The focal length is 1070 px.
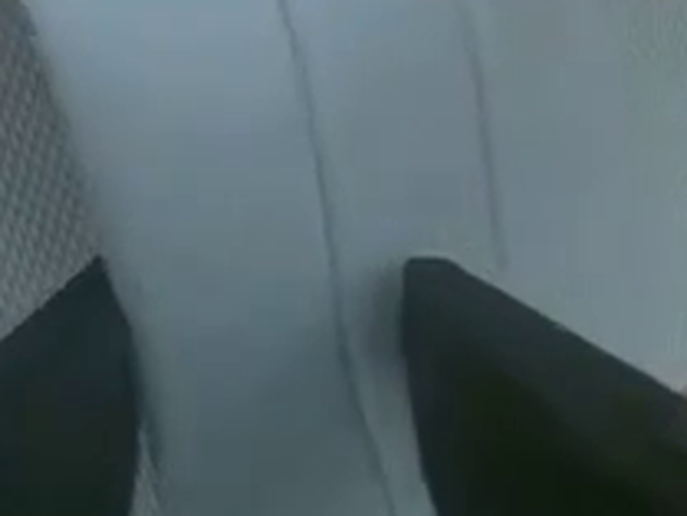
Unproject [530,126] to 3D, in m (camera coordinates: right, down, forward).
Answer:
(0.022, -0.016, 0.132)

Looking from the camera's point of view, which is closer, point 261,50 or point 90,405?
point 90,405

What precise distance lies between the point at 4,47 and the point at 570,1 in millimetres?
69

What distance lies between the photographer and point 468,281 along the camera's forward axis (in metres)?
0.10

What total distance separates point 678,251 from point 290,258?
7.5cm

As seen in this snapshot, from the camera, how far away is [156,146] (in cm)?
9.9

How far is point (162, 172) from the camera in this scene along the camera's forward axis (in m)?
0.10

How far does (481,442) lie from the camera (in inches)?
3.60

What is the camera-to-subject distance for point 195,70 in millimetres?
100

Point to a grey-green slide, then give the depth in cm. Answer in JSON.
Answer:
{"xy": [465, 100], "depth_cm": 12.2}

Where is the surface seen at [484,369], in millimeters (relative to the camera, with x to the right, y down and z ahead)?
(11, 9, 89)

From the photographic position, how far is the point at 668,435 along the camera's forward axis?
72 mm

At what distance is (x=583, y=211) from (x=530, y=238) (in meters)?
0.01

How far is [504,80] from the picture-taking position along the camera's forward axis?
12.7 cm

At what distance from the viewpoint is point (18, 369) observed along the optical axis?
0.231ft

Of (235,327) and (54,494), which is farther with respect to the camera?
(235,327)
